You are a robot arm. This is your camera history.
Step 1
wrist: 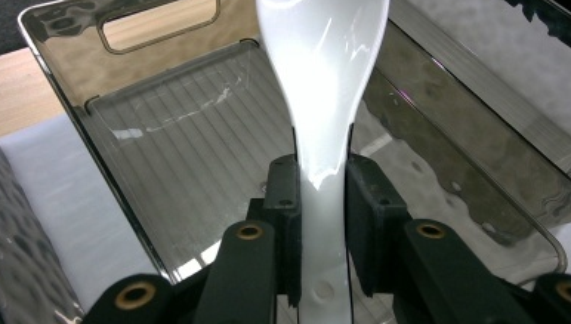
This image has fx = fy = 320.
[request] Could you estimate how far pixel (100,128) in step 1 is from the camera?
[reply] 22.6 cm.
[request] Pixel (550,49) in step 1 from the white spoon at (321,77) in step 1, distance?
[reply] 29.9 cm.
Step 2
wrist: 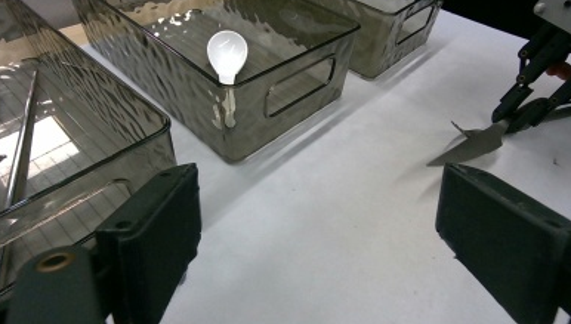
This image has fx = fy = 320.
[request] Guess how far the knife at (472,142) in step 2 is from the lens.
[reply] 29.2 cm.
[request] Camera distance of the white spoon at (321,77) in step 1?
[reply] 8.2 cm.
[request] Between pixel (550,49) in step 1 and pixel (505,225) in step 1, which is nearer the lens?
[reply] Pixel (505,225) in step 1.
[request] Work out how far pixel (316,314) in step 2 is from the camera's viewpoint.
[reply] 18.8 cm.
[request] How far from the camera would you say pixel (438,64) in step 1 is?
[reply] 19.7 cm.
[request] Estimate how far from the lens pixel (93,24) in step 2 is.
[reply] 31.8 cm.
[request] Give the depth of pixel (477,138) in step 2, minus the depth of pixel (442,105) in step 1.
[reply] 9.1 cm.
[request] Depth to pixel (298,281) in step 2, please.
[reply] 20.0 cm.
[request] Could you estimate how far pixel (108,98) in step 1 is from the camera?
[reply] 23.8 cm.
